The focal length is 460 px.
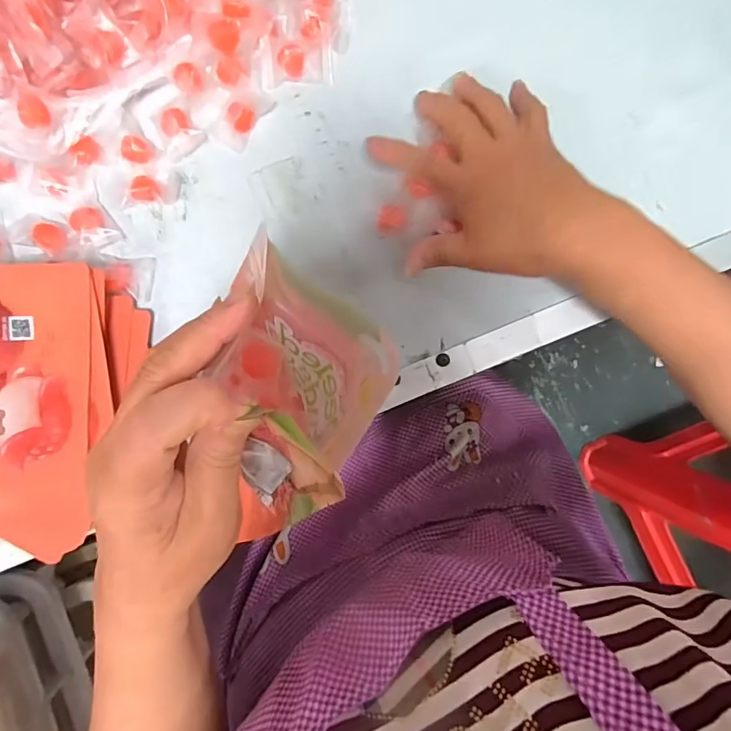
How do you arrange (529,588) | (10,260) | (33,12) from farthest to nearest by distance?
(10,260) > (33,12) > (529,588)

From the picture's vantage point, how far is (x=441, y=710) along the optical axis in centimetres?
21.8

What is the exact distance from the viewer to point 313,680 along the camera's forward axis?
0.236 metres

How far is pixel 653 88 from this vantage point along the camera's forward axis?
36.4 cm

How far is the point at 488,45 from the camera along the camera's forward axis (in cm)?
36.6

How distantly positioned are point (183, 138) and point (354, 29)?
156 millimetres

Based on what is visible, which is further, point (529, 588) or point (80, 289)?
point (80, 289)

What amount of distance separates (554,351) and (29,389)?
950 mm

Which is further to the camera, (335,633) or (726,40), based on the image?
(726,40)

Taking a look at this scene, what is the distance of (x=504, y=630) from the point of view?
0.230 meters

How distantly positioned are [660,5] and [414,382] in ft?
1.137

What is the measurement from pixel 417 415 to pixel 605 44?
0.335m

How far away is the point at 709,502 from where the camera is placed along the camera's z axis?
28.16 inches

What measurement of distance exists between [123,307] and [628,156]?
40.6cm

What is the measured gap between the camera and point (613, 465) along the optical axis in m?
0.946

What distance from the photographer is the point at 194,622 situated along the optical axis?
0.851 ft

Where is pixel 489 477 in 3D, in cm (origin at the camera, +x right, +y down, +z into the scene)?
(10.2, 9.2, 39.5)

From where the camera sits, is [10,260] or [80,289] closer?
[80,289]

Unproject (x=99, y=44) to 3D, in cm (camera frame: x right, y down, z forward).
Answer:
(-18.6, -22.5, 30.6)

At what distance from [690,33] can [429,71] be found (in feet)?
0.659

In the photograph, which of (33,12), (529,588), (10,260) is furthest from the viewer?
(10,260)

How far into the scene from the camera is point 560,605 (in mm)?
235

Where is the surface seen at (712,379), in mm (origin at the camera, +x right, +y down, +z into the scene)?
(206, 7, 290)
